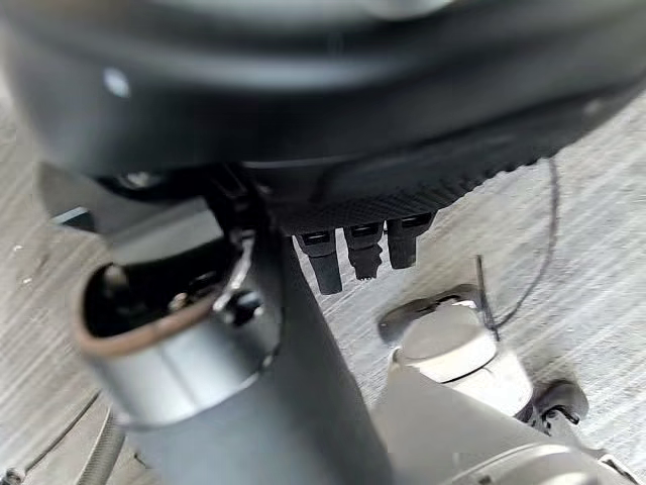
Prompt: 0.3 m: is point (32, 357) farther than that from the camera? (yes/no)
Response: Yes.

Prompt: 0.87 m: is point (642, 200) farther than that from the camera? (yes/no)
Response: No.

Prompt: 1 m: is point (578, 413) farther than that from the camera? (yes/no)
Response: No.

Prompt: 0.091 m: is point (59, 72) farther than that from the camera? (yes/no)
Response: No.

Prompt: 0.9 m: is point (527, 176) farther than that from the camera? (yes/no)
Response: No.

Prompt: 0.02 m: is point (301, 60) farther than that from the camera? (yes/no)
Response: Yes.

